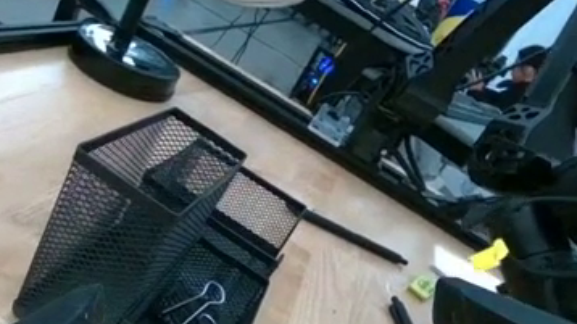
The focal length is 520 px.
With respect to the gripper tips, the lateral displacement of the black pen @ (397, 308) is 0.140 meters to the right.
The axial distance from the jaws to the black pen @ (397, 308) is 0.292 meters.
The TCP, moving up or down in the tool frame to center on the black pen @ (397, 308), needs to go 0.178 meters down.
